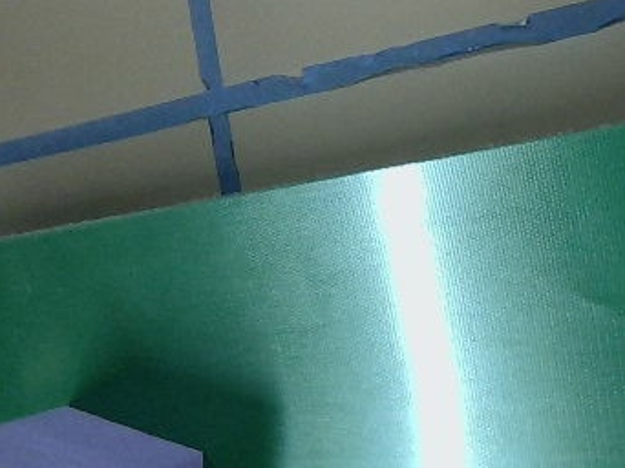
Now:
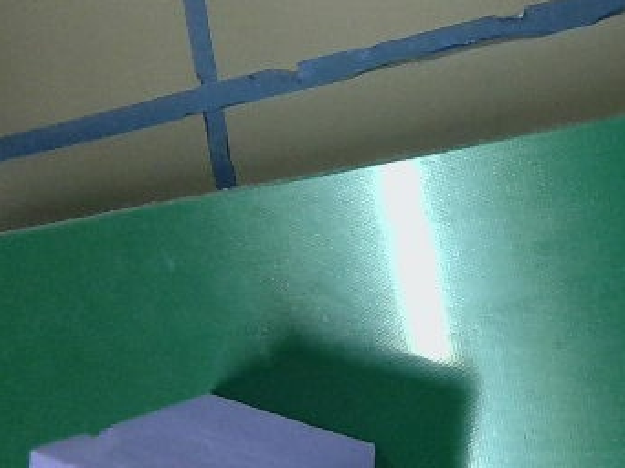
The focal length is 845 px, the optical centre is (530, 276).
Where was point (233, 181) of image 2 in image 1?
[234, 186]
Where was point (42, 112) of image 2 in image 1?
[48, 116]
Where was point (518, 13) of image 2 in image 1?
[520, 21]
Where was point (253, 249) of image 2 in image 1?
[258, 253]
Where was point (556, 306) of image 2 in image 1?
[558, 310]
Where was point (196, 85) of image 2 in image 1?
[201, 90]
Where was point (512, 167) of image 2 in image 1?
[516, 173]
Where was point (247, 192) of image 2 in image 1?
[253, 197]
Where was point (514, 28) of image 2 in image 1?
[517, 35]
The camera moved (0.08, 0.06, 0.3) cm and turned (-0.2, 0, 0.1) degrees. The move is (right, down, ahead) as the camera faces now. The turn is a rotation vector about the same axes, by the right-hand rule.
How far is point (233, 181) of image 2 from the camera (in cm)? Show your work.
Same point in image 1: (234, 186)
Lens distortion: small
With the camera's turn undone = (234, 186) rotated by (0.2, 0, -0.1) degrees = (234, 184)
Parallax in y = 184 - 181 = 3 px, too small to triangulate
Depth ≈ 32.2 cm
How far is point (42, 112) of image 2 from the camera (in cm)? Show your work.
Same point in image 1: (48, 116)
Lens distortion: small
With the camera's turn undone = (48, 116) rotated by (0.2, 0, -0.1) degrees = (47, 114)
Parallax in x = 47 - 42 = 5 px, too small to triangulate
Depth ≈ 35.2 cm
